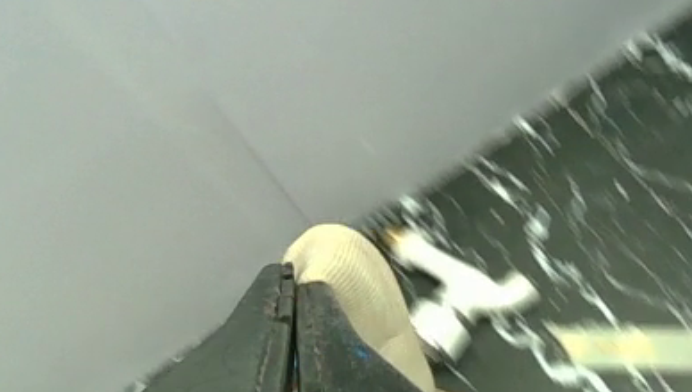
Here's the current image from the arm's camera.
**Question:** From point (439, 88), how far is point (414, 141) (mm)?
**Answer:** 47 mm

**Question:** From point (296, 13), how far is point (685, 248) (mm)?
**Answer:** 302 mm

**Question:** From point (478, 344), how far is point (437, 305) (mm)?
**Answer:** 40 mm

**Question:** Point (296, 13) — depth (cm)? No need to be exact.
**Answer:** 42 cm

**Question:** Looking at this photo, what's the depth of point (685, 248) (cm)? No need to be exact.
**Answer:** 52 cm

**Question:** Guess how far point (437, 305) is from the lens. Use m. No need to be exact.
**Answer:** 0.53 m

